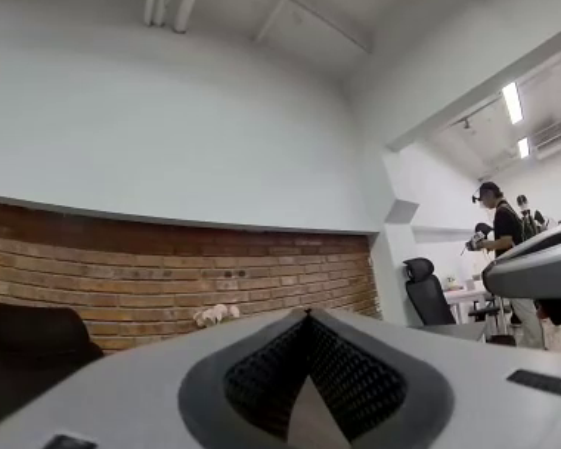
What depth does the camera see the point at column 210, row 223 at? Roughly is fine. Answer: Along the camera's viewing axis, the point at column 210, row 223 is 1.0m out.
Tell me how far into the scene the point at column 319, row 120 sits, measured from the camera. Roughly is fine. Answer: The z-distance from the camera to the point at column 319, row 120 is 1.7m.
In this picture, how far from the camera is the point at column 318, row 344? Roughly is fine. Answer: Seen from the camera, the point at column 318, row 344 lies at a depth of 0.1m.
What is the depth separation between the point at column 334, row 333 and the point at column 436, row 234, the farther of the two? Roughly is fine. Answer: The range offset of the point at column 436, row 234 beyond the point at column 334, row 333 is 2.2m.
depth of the point at column 386, row 141
Roughly is fine. Answer: In camera coordinates, the point at column 386, row 141 has a depth of 1.7m.
